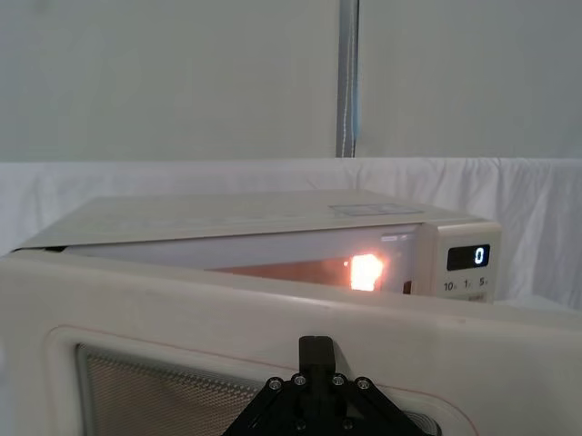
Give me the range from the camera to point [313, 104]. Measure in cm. 86.5 cm.
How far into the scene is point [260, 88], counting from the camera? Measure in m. 0.817 m.
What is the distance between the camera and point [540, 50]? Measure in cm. 102.6 cm.
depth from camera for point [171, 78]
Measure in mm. 755 mm.
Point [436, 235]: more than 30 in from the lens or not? No.
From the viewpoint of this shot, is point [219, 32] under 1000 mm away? Yes.
